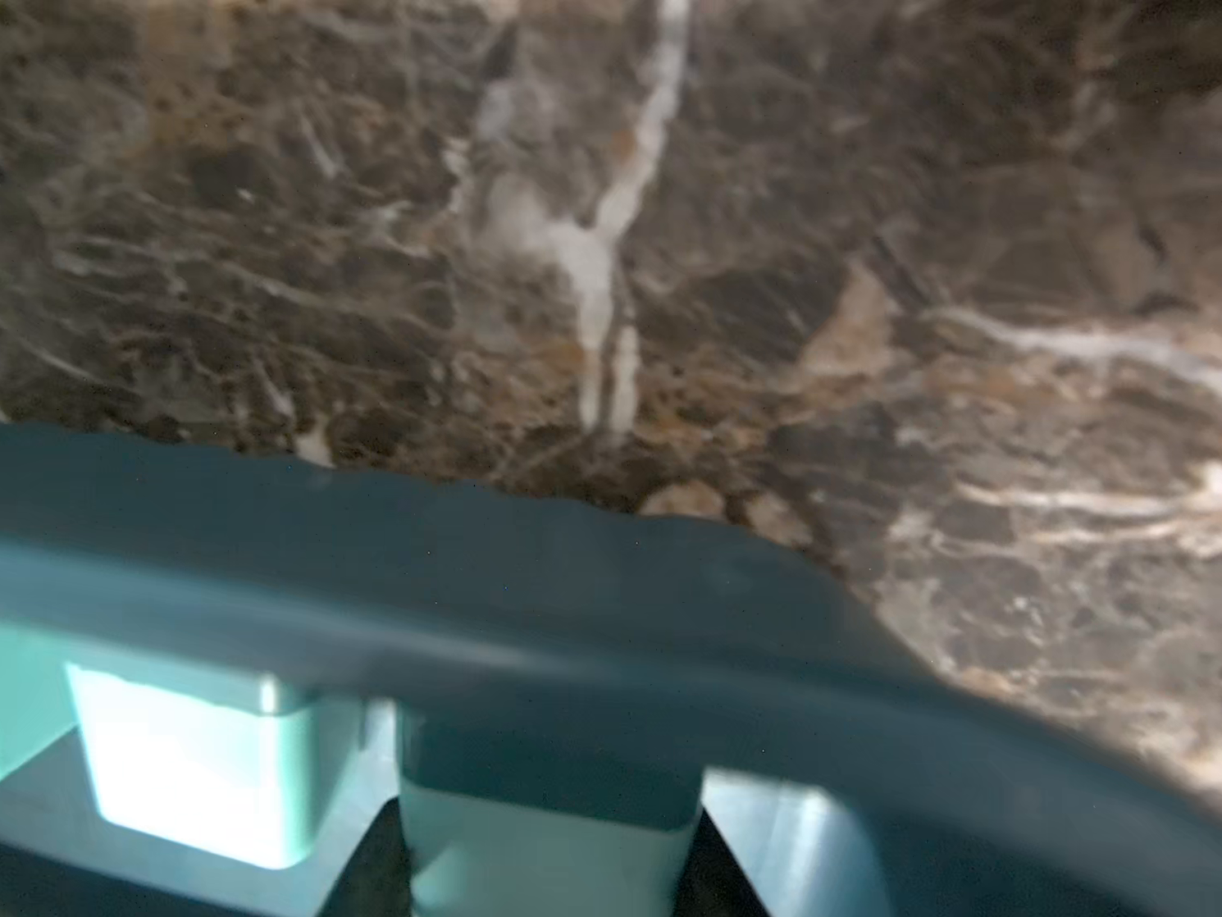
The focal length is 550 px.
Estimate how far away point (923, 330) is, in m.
0.079
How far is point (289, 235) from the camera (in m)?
0.090
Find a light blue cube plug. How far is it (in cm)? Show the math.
Position in the image: (540, 861)
Edge pixels: (401, 821), (678, 880)
Apparent span = √((678 - 401)² + (880 - 821)²) = 283 px
Physical span ≈ 3.7 cm
Distance = focal length · physical span / apparent span = 550 · 3.7 / 283 = 7.2 cm
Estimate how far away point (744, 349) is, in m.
0.083
